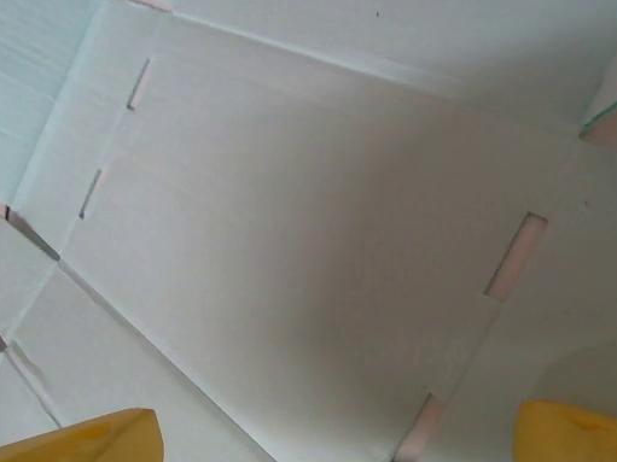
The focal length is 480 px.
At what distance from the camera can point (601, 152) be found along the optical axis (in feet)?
0.32

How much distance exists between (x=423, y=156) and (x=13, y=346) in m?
0.18

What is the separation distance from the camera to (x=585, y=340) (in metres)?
0.09

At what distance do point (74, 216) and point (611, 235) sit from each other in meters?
0.18

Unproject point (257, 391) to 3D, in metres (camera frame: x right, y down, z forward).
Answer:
(-0.014, 0.044, 0.129)

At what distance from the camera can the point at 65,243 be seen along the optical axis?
0.19m

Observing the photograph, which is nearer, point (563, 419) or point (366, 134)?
point (563, 419)

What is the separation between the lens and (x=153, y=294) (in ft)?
0.52

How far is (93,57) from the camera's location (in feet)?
0.66

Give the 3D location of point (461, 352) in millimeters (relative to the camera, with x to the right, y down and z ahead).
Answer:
(34, 27, 103)

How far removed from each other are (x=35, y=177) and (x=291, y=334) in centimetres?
14.8

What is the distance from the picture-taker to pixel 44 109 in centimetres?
21.1

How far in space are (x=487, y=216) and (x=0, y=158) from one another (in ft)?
0.66

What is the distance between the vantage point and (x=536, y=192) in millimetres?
101

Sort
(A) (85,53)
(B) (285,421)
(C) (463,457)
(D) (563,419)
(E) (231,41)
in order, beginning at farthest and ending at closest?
1. (A) (85,53)
2. (E) (231,41)
3. (B) (285,421)
4. (C) (463,457)
5. (D) (563,419)

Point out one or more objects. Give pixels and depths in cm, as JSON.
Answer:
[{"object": "slotted panel", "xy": [326, 239], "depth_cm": 12.7}]

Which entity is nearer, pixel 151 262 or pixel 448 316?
pixel 448 316

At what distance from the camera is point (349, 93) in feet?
0.43
